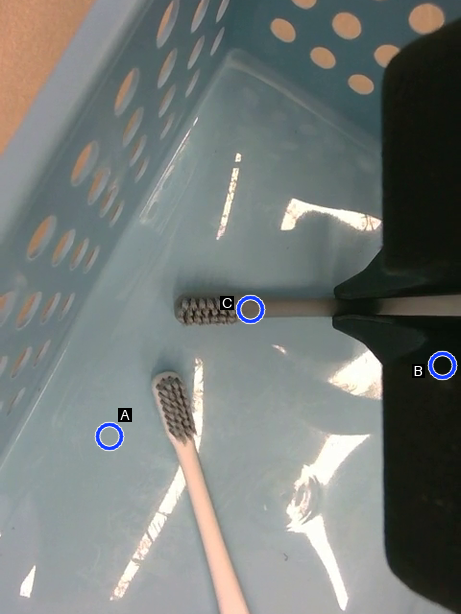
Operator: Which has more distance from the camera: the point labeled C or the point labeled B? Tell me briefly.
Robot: The farther one is the point labeled C.
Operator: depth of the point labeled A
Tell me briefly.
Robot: 5.5 in from the camera.
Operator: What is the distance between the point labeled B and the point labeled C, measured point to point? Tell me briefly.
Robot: 4.2 in
